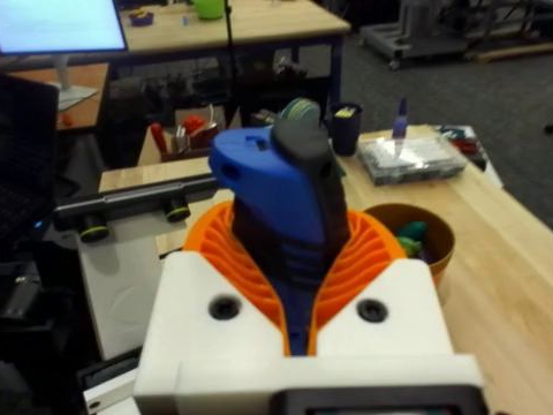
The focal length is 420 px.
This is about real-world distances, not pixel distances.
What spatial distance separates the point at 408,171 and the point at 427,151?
0.09 m

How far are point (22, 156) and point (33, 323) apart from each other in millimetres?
592

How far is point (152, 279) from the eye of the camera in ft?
1.13

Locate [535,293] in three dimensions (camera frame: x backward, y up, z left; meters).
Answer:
(-0.615, -0.127, -0.382)

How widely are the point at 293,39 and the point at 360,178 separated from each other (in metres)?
1.25

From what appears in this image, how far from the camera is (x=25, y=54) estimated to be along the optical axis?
1.33 meters

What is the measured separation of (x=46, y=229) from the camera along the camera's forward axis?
34.2cm

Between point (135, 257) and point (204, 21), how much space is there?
2045 millimetres

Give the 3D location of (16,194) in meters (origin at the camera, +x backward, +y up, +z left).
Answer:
(-0.857, 0.027, 0.520)

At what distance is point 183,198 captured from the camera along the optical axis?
336 mm

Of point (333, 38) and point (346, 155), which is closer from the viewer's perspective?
point (346, 155)

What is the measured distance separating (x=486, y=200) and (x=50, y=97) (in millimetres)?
830

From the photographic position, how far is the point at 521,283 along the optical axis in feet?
2.07

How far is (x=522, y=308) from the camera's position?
59.1 centimetres

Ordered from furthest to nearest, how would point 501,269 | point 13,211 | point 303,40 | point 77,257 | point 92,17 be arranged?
point 303,40
point 92,17
point 13,211
point 501,269
point 77,257

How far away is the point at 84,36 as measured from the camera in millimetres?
1278

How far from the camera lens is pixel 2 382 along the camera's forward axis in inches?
15.49

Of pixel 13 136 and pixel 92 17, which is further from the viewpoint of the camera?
pixel 92 17

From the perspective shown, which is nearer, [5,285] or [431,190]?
[5,285]

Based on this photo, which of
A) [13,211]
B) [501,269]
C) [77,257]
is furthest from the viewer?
[13,211]

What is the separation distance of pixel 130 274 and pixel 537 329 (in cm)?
53.1

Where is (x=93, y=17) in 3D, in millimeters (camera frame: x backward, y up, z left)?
(-1245, 559, 537)

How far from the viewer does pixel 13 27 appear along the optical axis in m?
1.27
